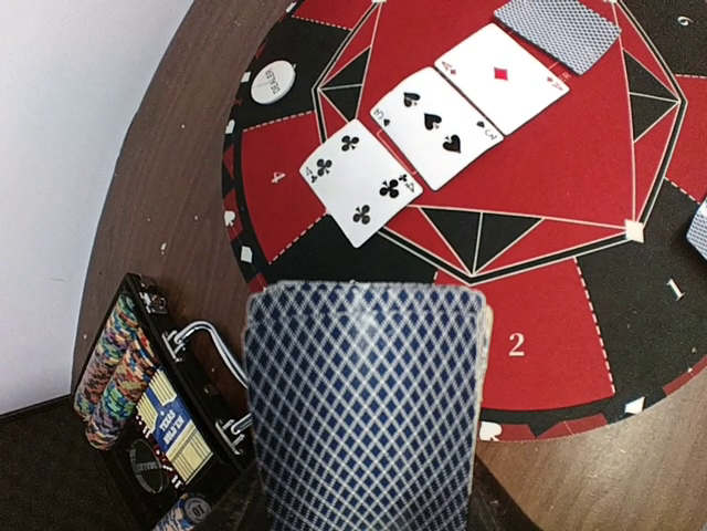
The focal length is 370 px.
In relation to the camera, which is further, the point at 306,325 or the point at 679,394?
the point at 679,394

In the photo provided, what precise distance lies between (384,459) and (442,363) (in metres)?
0.022

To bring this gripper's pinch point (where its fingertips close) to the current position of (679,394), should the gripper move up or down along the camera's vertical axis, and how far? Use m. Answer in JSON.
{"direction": "down", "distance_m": 0.021}

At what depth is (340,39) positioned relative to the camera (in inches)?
11.30

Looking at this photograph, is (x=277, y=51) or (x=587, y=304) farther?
(x=277, y=51)

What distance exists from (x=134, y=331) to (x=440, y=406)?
0.338 metres

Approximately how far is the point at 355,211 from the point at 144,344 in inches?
8.68

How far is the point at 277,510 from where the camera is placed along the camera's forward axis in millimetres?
67

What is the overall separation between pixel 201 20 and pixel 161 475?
554 millimetres

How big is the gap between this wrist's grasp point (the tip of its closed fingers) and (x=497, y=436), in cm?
14.8

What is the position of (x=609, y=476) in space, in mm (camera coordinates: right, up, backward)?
(155, -127, -177)

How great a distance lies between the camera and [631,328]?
0.183m

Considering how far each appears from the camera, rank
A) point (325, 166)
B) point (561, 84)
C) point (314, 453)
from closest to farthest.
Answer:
point (314, 453) → point (561, 84) → point (325, 166)

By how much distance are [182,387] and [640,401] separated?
0.335 m

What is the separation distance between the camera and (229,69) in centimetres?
34.3

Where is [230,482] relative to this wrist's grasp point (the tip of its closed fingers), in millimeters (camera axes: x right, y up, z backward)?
(-115, -124, -177)

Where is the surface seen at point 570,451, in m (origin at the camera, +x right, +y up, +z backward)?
(0.129, -0.109, -0.190)

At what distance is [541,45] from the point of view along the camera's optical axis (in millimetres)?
215

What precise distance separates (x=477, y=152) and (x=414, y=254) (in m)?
0.081

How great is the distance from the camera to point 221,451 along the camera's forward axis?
249mm

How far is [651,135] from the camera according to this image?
18.5 centimetres

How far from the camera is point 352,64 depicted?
278 mm

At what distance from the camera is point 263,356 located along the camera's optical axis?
0.068 meters

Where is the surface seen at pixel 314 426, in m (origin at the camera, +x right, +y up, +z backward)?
(-0.010, -0.029, -0.067)

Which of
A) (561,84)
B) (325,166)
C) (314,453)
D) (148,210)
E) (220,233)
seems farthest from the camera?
(148,210)

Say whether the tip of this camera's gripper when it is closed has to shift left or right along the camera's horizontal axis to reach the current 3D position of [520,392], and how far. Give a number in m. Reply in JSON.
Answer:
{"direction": "right", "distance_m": 0.095}

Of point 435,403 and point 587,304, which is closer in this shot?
point 435,403
